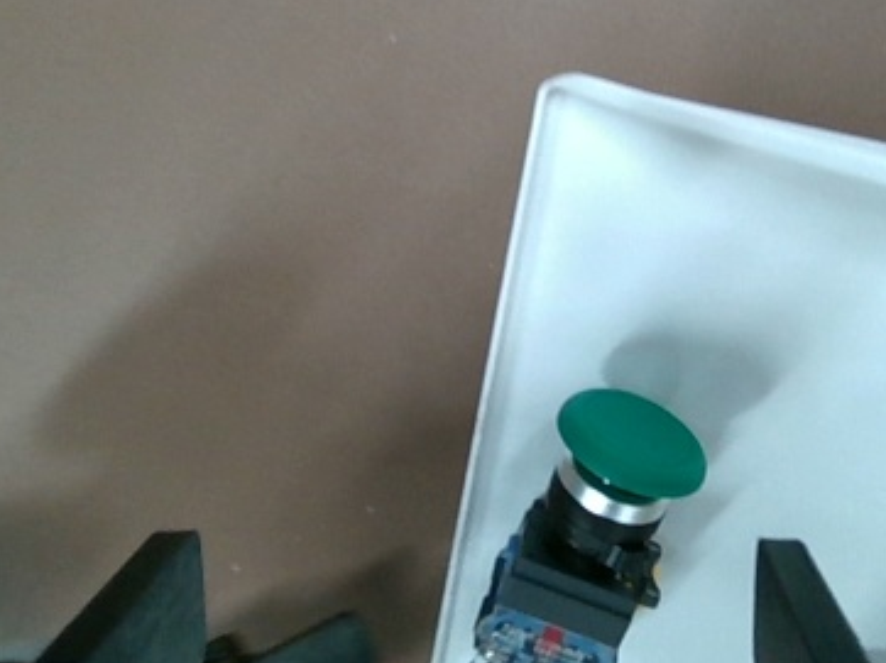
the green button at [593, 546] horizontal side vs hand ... right
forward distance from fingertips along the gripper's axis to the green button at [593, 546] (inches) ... 2.8
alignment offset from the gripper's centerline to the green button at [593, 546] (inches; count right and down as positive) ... 0.9, 1.2
